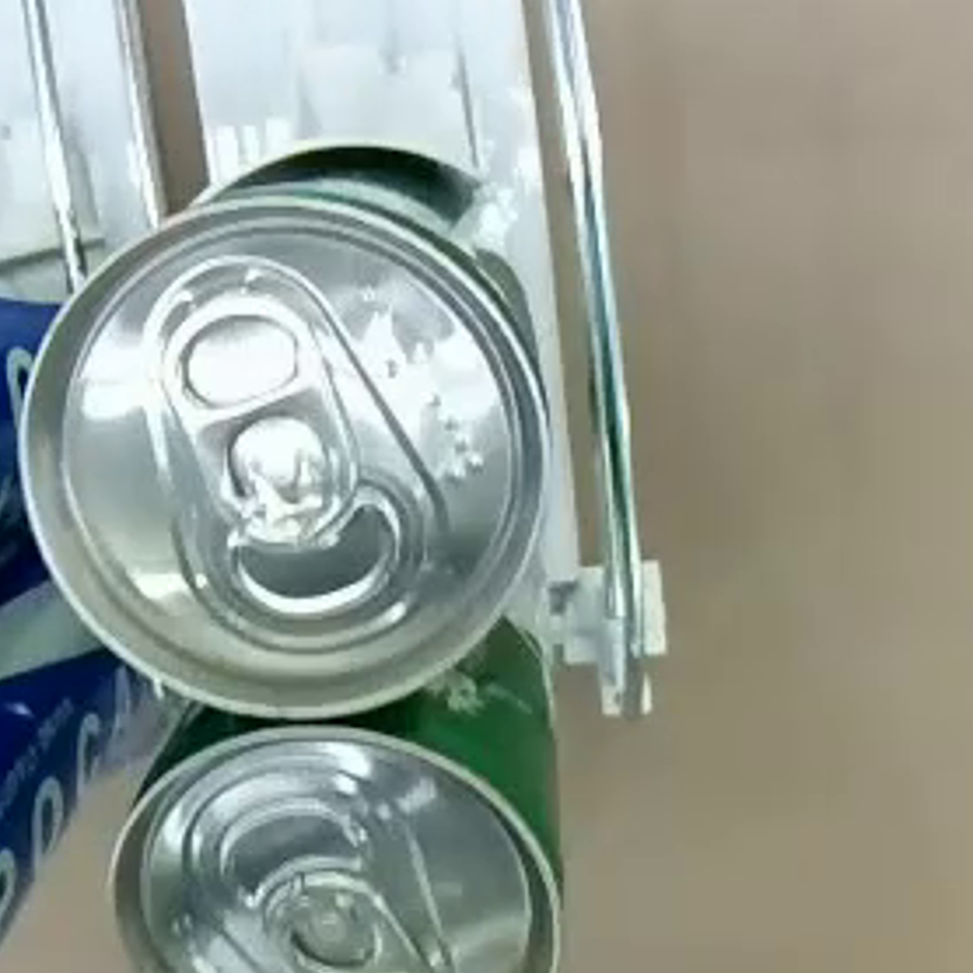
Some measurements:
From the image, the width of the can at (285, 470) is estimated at 0.050 m.
